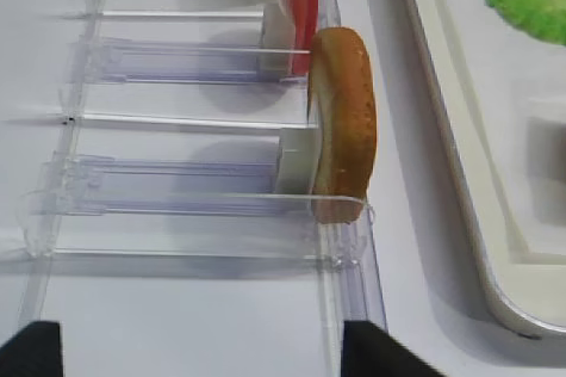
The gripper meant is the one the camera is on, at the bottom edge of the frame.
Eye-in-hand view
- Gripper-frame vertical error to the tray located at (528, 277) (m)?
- 0.065 m down
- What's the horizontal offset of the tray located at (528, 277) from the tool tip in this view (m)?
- 0.170 m right
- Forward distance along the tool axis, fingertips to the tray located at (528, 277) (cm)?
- About 16.9 cm
